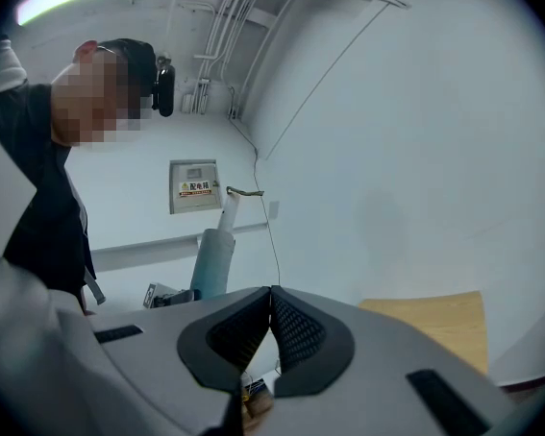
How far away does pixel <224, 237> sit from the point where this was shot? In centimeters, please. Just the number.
25.5
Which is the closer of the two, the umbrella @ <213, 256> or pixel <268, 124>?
umbrella @ <213, 256>
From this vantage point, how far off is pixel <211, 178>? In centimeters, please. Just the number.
133.8
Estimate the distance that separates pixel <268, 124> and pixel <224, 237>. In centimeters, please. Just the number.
147.2
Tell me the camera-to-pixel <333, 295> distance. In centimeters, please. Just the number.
92.0
